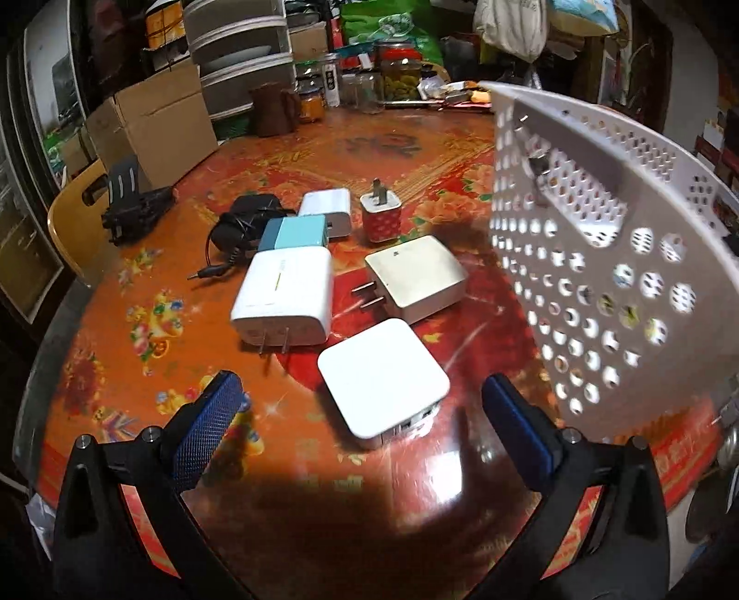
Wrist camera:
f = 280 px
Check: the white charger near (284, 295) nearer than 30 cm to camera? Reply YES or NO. YES
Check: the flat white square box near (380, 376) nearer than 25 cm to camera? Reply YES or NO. YES
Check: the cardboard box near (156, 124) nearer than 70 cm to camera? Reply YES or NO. YES
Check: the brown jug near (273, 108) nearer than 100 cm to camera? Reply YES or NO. YES
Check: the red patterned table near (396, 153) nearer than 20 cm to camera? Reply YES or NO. NO
